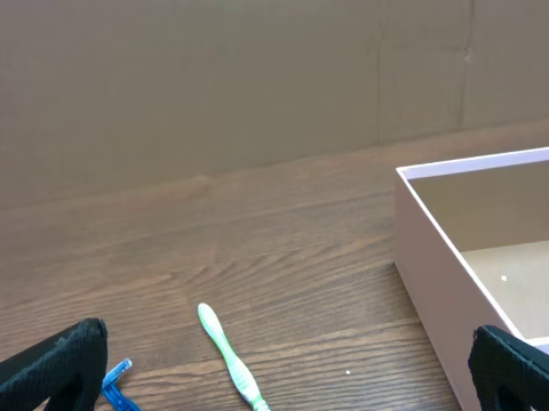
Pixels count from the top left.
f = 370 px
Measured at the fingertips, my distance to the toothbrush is 19 cm.
